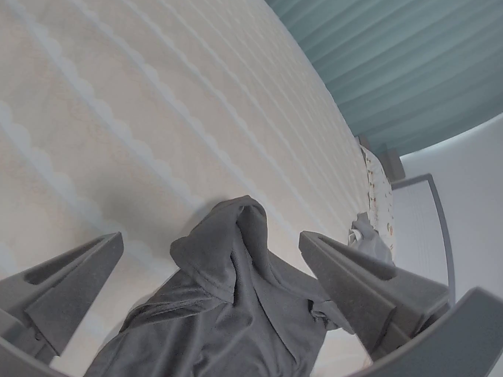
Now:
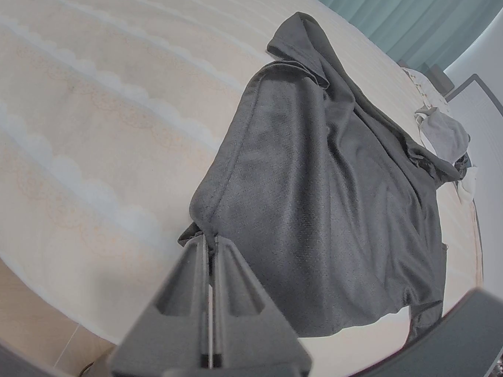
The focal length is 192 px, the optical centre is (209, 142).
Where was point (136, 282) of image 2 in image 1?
out of view
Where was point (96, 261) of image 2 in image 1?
out of view
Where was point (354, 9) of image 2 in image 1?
[338, 73]
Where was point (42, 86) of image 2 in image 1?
out of view
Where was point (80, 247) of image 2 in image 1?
out of view
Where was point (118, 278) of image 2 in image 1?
out of view
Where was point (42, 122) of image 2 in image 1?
out of view
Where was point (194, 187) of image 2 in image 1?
out of view
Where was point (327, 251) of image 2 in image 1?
out of view
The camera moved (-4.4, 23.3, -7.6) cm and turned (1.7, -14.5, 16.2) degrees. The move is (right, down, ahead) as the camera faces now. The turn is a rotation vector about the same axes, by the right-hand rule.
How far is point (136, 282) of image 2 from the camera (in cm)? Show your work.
Match in image 1: out of view, so can't triangulate
Estimated depth ≈ 8.5 cm
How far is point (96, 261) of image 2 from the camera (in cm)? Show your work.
Match in image 1: out of view, so can't triangulate
Estimated depth ≈ 8.4 cm
